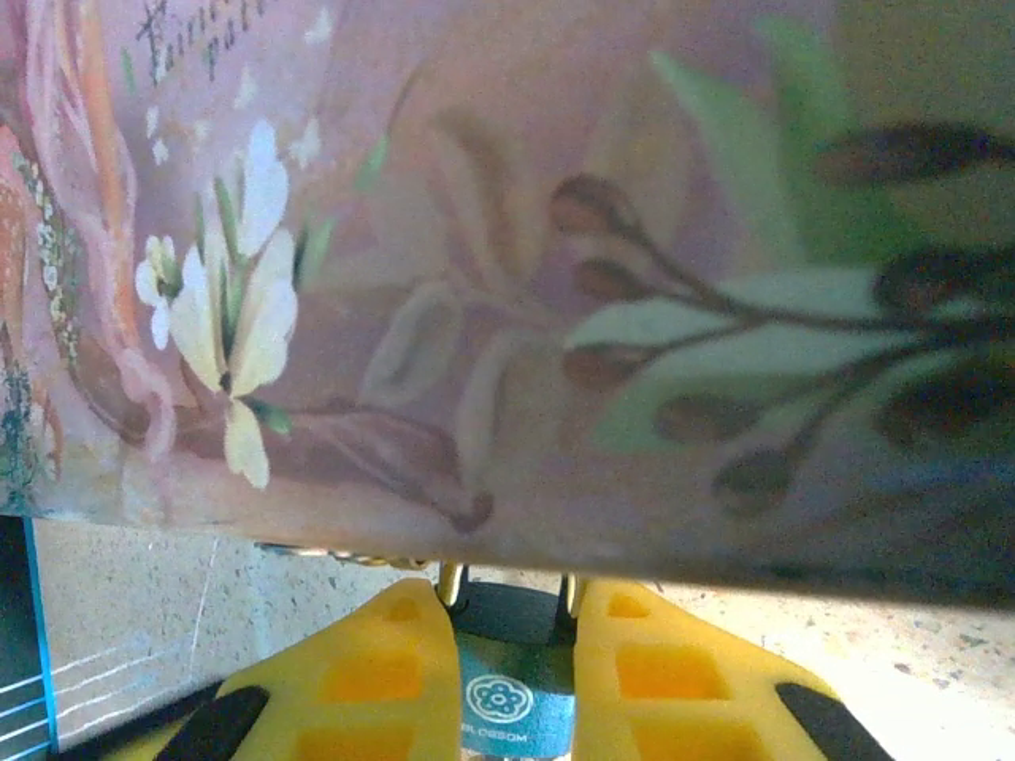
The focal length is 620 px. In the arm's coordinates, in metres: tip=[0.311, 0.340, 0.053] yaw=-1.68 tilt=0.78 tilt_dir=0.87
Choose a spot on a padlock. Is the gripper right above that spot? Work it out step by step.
Padlock: at (513, 630)
Spot straight below the gripper: (519, 617)
Offset right in the picture ≈ 0.005 m
Offset up in the picture ≈ 0.002 m
Picture right, in the arm's axes = (cos(yaw), sin(yaw)) = (cos(-1.68), sin(-1.68)) = (-0.109, -0.994)
Picture up, in the arm's axes = (-sin(yaw), cos(yaw)) = (0.994, -0.109)
Move = offset right × picture right + offset up × picture up = 0.005 × (-0.109, -0.994) + 0.002 × (0.994, -0.109) = (0.001, -0.005) m
New position = tip + move = (0.311, 0.340) + (0.001, -0.005) = (0.312, 0.335) m
Length of the move = √(0.001² + (-0.005)²) = 0.005 m
Lined up (within 0.02 m)? 0.005 < 0.02, so yes
